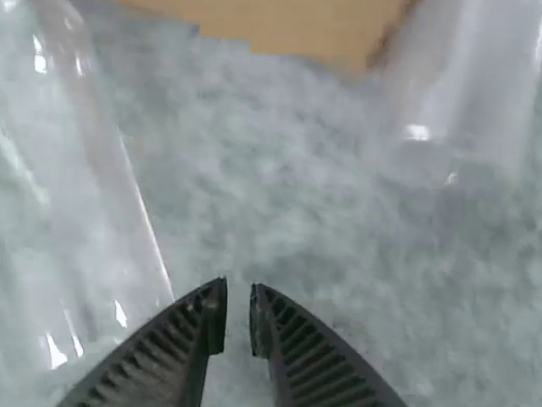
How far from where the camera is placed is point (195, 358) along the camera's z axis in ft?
0.33

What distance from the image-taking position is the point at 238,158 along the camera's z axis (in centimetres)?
14.4

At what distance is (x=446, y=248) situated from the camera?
0.475 feet

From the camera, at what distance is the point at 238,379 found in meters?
0.13

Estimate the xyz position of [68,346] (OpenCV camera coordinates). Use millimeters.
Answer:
(-57, 40, 132)

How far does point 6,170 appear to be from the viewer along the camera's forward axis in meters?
0.14

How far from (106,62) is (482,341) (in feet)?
0.47

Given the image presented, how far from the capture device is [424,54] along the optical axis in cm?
15.3

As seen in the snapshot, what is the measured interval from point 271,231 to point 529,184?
0.09 metres

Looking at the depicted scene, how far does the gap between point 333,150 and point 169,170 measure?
5.1 cm

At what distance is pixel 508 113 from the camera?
15.3 cm

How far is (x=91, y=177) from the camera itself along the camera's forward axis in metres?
0.14

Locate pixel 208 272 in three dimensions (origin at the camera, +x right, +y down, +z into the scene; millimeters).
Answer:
(-18, 20, 138)

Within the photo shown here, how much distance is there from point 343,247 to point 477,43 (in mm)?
81
